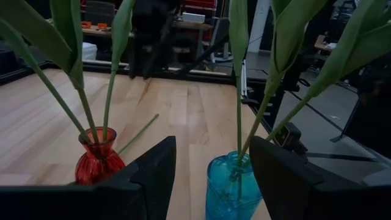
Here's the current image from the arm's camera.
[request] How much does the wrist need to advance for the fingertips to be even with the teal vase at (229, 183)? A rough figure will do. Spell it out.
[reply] seventy-five millimetres
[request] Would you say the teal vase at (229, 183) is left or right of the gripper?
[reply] right
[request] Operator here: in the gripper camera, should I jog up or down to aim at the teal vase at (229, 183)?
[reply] down
